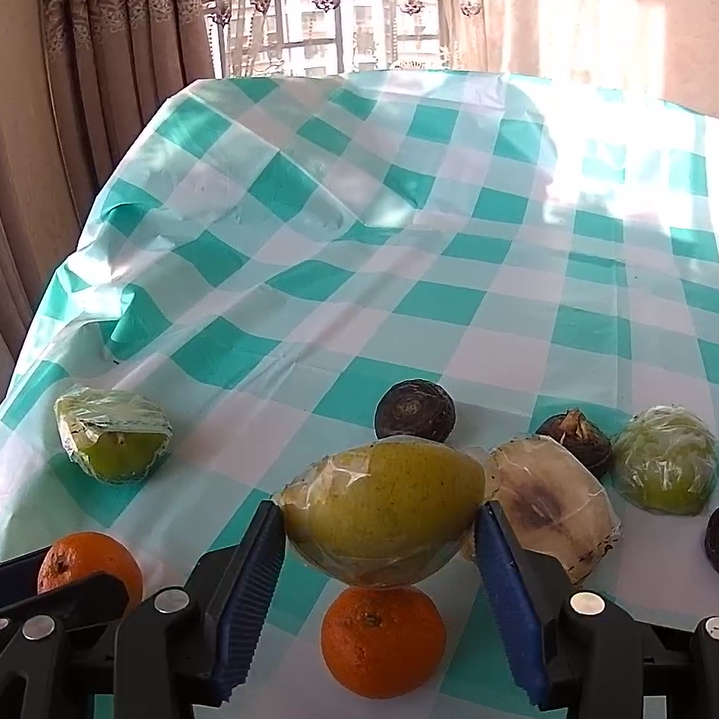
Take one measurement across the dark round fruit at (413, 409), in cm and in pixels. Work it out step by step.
Physical size ≈ 3.8 cm
Endpoints: (377, 407), (454, 412)
Size in pixels = √((454 − 377)² + (412 − 407)²) = 77 px
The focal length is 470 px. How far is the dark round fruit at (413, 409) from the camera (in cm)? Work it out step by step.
Distance = focal length × physical size ÷ size in pixels = 470 × 3.8 ÷ 77 = 23.2 cm
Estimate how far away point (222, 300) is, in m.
0.362
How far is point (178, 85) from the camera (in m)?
0.727
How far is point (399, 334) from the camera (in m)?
0.307
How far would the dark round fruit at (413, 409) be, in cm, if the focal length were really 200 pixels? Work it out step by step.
Distance = focal length × physical size ÷ size in pixels = 200 × 3.8 ÷ 77 = 9.9 cm
